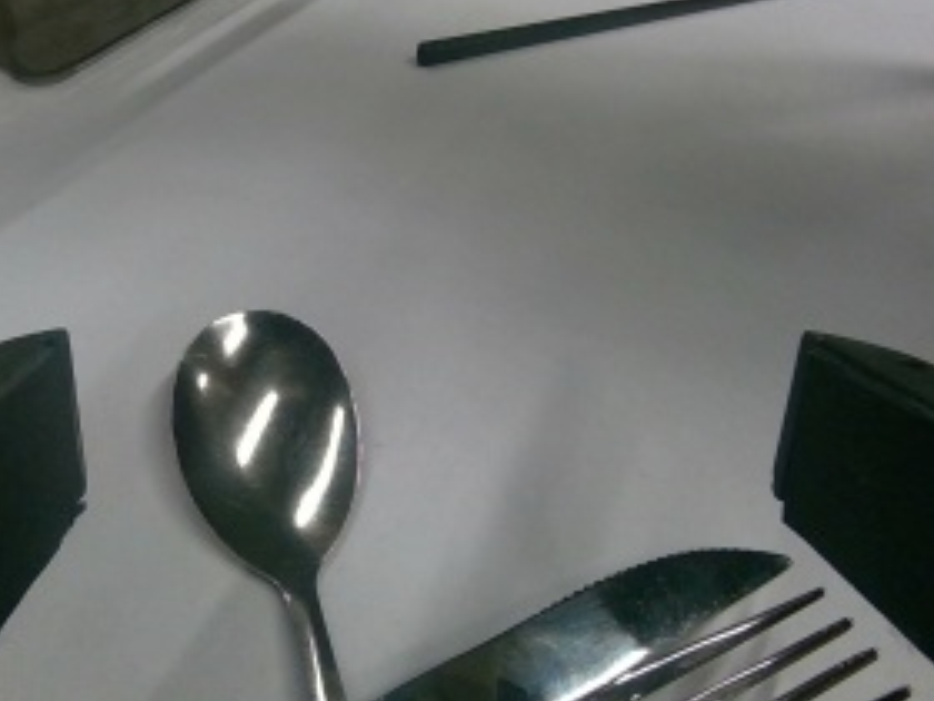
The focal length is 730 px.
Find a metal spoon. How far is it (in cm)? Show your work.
Location: (268, 435)
Endpoints: (198, 507), (348, 507)
Apparent span = 348 − 198 = 150 px
Actual span ≈ 2.8 cm
Distance = focal length × actual span ÷ apparent span = 730 × 2.8 ÷ 150 = 13.6 cm
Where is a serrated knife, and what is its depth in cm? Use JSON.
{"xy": [605, 615], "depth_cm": 12.8}
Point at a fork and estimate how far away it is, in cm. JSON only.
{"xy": [772, 659], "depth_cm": 12.9}
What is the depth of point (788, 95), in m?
0.260
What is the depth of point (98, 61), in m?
0.223
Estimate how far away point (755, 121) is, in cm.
24.5
